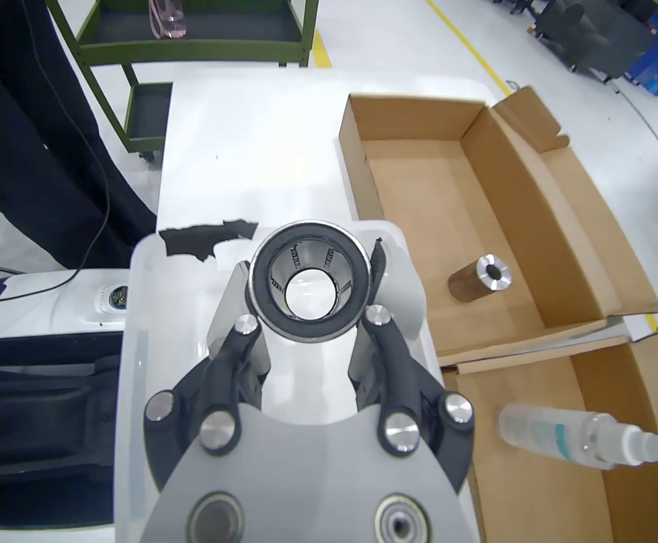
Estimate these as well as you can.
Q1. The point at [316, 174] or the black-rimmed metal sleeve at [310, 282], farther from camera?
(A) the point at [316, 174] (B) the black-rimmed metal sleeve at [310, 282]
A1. A

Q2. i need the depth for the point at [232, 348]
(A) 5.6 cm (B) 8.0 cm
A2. B

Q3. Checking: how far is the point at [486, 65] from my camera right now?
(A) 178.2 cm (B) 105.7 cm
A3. A

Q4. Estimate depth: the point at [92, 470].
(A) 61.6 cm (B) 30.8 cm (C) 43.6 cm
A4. C

